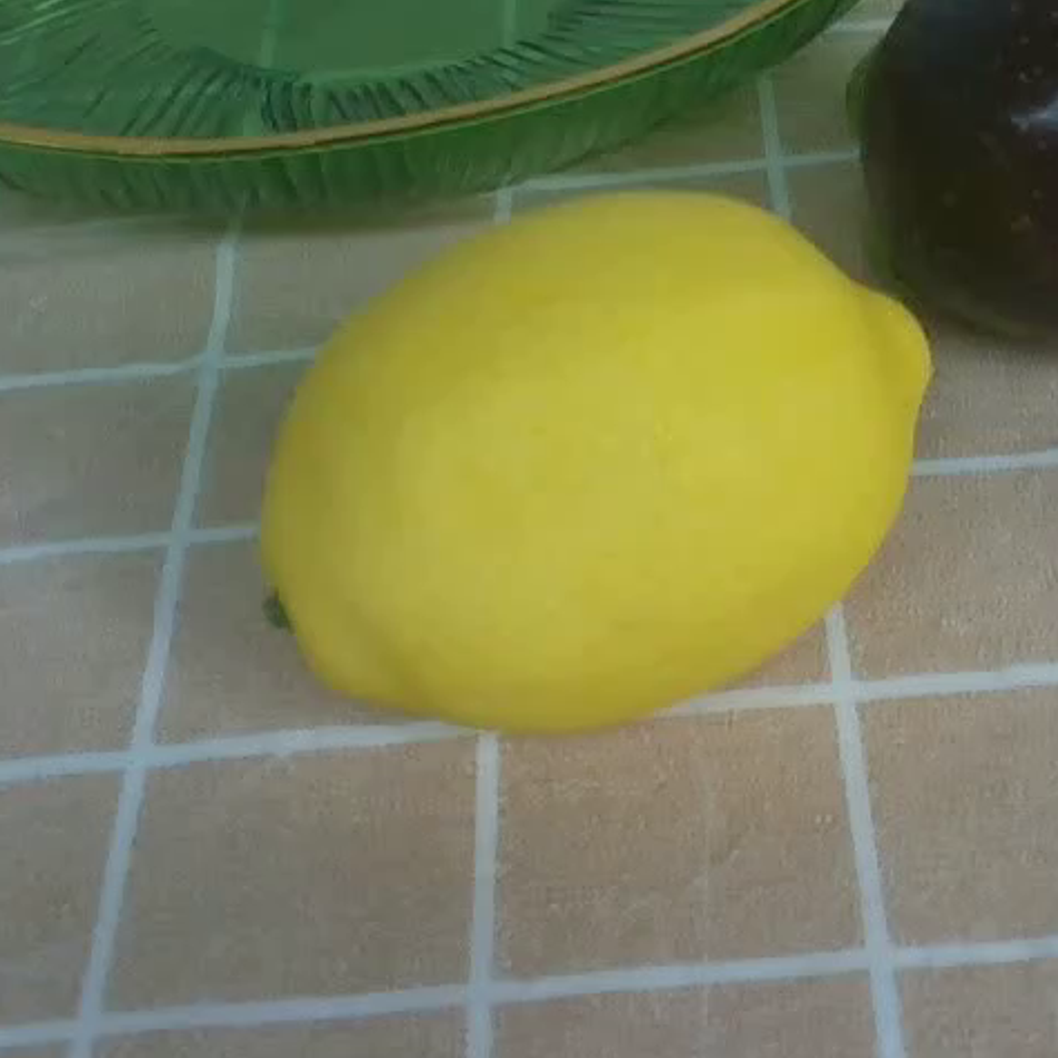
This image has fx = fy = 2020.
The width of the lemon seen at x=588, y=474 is 62mm.
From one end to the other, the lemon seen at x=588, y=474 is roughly 88mm.
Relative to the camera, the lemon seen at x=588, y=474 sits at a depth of 231mm.
